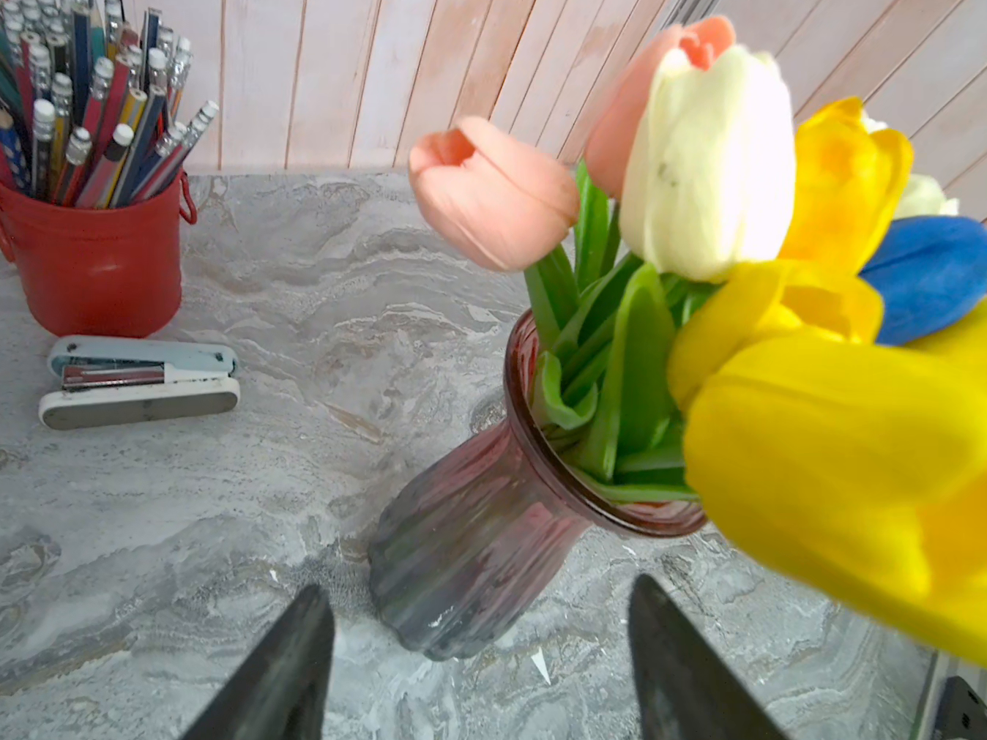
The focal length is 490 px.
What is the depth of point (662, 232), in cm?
10.0
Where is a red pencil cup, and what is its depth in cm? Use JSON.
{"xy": [95, 260], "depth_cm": 28.8}
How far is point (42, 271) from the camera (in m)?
0.29
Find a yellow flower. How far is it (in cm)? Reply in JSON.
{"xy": [852, 162], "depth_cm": 9.8}
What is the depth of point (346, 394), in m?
0.39
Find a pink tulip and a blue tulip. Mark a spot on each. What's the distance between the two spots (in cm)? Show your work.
Pink tulip: pixel (496, 193), depth ≈ 12.1 cm
Blue tulip: pixel (940, 260), depth ≈ 11.7 cm
Gap across the image ≈ 10.7 cm
Depth gap = 12.1 - 11.7 = 0.4 cm
Distance = √(gap across the image² + depth gap²) = √(10.7² + 0.4²) = 10.7 cm
